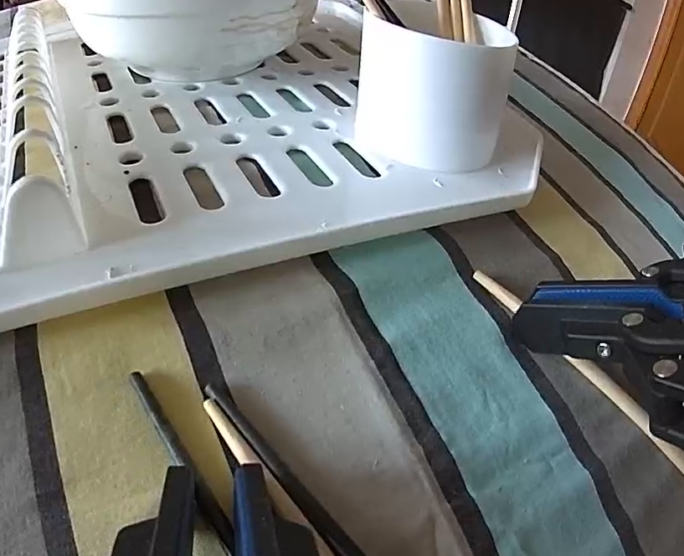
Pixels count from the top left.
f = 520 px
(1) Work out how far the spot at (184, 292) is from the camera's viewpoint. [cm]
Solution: 16.2 cm.
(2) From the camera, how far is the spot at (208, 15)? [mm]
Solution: 209 mm.
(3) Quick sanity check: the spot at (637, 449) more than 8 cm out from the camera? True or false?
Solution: True.
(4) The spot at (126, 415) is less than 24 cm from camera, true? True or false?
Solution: True.
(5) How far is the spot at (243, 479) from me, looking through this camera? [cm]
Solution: 10.4 cm.
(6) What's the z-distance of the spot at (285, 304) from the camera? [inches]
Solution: 6.5 in.
